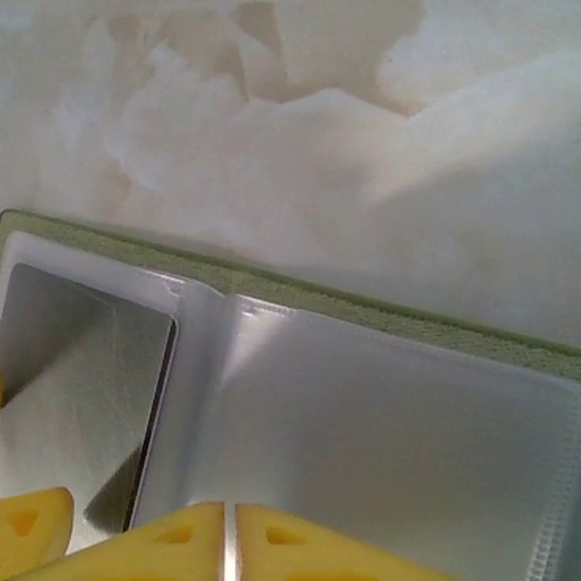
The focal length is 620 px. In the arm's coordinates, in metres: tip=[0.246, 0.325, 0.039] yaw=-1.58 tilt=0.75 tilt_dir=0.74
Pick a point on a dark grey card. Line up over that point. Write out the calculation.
Dark grey card: at (78, 389)
Spot straight below the gripper: (307, 498)
Offset right in the image ~ -0.057 m
Offset up in the image ~ 0.018 m
Image right, in the arm's axes = (cos(yaw), sin(yaw)) = (cos(-1.58), sin(-1.58)) = (-0.009, -1.000)
Image up, in the arm's axes = (-sin(yaw), cos(yaw)) = (1.000, -0.009)
Move = offset right * image right + offset up * image up = -0.057 * (-0.009, -1.000) + 0.018 * (1.000, -0.009) = (0.019, 0.057) m
New position = tip + move = (0.246, 0.325) + (0.019, 0.057) = (0.265, 0.382) m
Length of the move = sqrt(0.019**2 + 0.057**2) = 0.060 m
Lined up before the move (within 0.02 m)? 0.060 >= 0.02, so no
